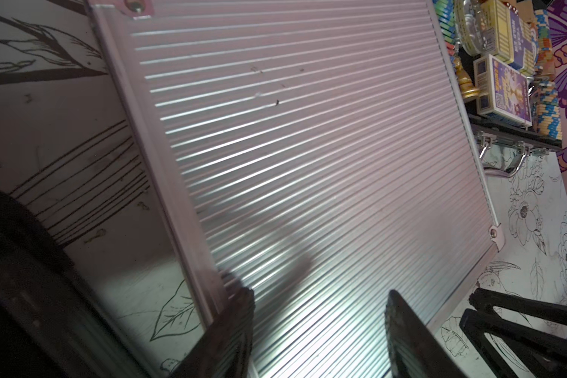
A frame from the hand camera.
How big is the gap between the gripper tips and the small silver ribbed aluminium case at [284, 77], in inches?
~3.6 in
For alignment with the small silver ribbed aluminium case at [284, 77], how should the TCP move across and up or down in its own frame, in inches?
left by 0.7 in / up by 2.7 in
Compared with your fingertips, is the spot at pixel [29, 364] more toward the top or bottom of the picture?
bottom
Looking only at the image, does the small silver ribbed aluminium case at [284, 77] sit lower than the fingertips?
no
